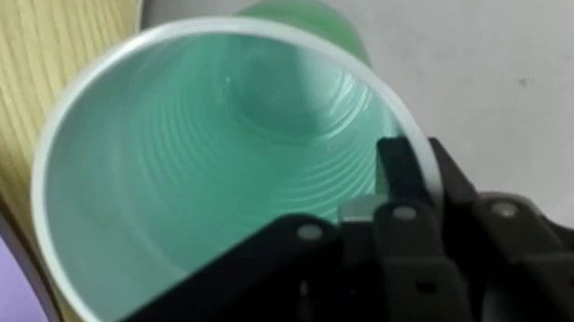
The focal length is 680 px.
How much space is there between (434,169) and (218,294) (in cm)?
6.0

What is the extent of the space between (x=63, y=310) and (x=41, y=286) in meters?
0.03

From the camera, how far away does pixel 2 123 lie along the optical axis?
1.064 feet

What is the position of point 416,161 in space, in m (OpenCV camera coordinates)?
(0.028, 0.000, 0.149)

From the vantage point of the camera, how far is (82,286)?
16.8 centimetres

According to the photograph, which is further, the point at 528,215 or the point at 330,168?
the point at 330,168

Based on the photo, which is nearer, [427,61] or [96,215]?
[96,215]

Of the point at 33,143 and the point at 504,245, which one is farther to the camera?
the point at 33,143

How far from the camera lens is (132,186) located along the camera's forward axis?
0.651 feet

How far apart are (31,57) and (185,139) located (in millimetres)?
127

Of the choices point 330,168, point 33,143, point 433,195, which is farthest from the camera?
point 33,143

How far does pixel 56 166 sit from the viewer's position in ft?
0.54

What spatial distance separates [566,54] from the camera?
0.30m

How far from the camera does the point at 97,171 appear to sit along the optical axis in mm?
183

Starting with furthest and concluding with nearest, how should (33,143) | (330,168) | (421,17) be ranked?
(33,143) → (421,17) → (330,168)

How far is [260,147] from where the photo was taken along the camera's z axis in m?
0.26

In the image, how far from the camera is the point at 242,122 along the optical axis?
25.6cm

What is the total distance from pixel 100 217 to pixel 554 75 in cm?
22.0

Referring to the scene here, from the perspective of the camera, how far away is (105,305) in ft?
0.56

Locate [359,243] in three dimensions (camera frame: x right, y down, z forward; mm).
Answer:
(13, 15, 126)

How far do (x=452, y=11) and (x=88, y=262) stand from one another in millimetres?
199

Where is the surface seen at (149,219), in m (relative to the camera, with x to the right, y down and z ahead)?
(-0.040, 0.017, 0.200)

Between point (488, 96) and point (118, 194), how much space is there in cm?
18.9
